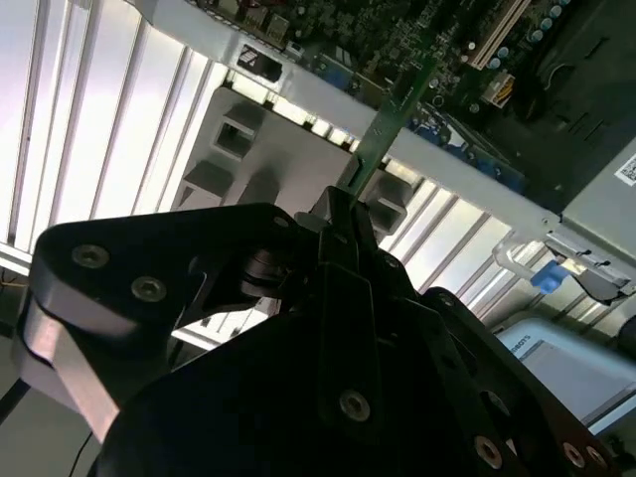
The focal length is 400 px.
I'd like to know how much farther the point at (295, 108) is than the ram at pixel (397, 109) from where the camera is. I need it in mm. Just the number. 191
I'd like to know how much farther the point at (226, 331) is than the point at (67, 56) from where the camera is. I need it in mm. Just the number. 157
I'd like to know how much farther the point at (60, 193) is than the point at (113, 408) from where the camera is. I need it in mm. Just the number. 346
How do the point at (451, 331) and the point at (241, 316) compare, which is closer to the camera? point at (451, 331)
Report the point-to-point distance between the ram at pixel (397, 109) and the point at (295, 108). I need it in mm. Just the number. 208
